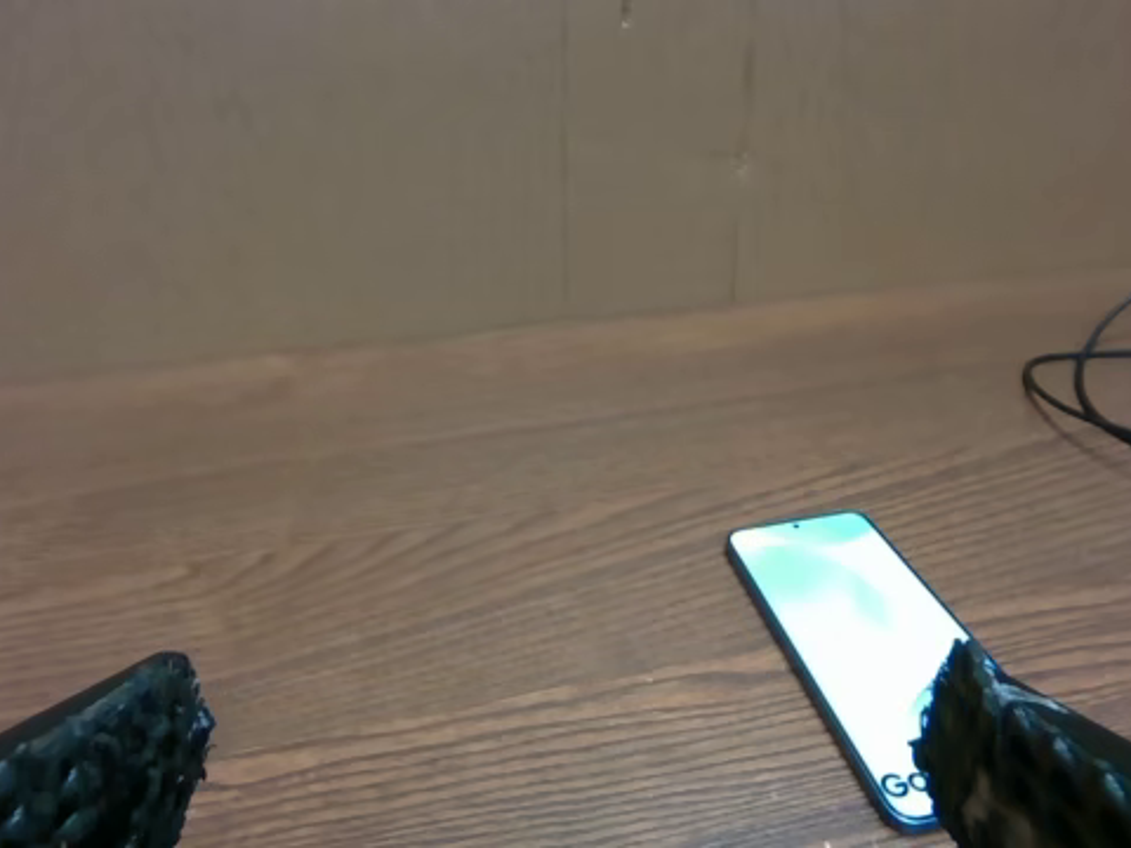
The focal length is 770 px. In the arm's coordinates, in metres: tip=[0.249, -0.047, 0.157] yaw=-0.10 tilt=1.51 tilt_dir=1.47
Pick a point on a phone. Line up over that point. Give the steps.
Phone: at (868, 632)
Spot straight below the gripper: below the picture
Gap right in the picture ≈ 0.120 m
Gap up in the picture ≈ 0.168 m
Picture right, in the arm's axes = (cos(yaw), sin(yaw)) = (cos(-0.10), sin(-0.10)) = (0.995, -0.100)
Picture up, in the arm's axes = (-sin(yaw), cos(yaw)) = (0.100, 0.995)
Move = gap right · picture right + gap up · picture up = 0.120 · (0.995, -0.100) + 0.168 · (0.100, 0.995) = (0.136, 0.155) m
New position = tip + move = (0.249, -0.047) + (0.136, 0.155) = (0.385, 0.108) m
Length of the move = √(0.136² + 0.155²) = 0.206 m
Lined up already (within 0.02 m)? 0.206 ≥ 0.02, so no
